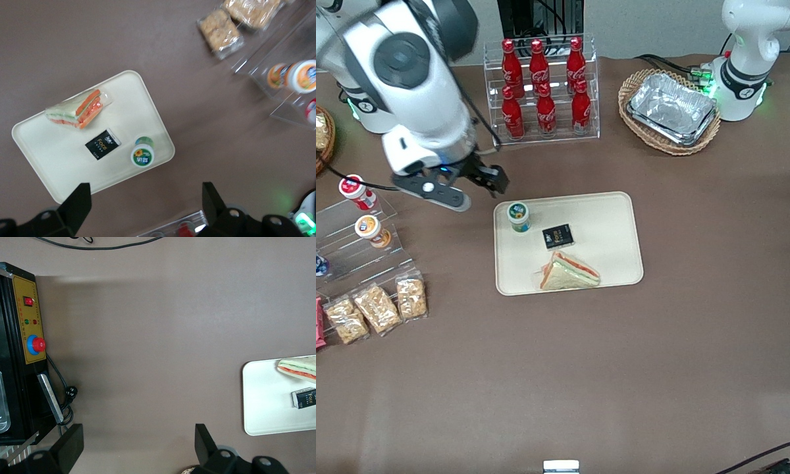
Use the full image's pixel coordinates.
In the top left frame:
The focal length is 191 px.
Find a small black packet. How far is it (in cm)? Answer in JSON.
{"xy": [102, 144], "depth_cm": 49.0}
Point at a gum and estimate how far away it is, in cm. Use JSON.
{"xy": [142, 155], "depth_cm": 44.2}
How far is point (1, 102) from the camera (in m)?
0.488
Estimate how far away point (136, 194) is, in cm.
55.7
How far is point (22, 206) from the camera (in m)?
0.552
